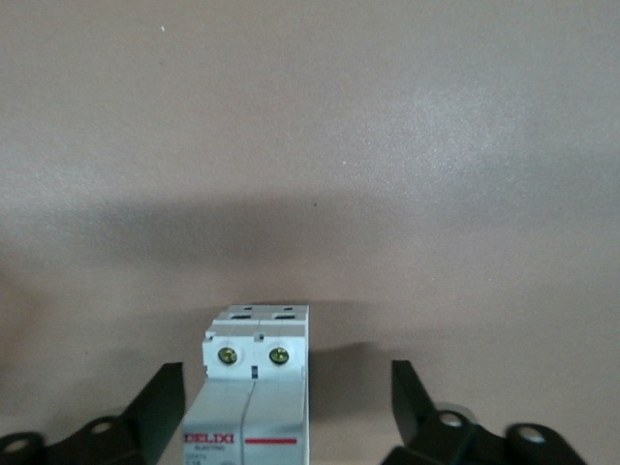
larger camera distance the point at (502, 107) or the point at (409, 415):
the point at (502, 107)
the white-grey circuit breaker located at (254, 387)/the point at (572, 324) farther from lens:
the point at (572, 324)
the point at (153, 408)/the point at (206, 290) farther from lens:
the point at (206, 290)
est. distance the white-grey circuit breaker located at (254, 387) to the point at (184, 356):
2.5 inches
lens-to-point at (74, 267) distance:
6.7 inches
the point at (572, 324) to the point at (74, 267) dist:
9.0 inches
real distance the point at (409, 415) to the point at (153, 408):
3.3 inches
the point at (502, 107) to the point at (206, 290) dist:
6.0 inches
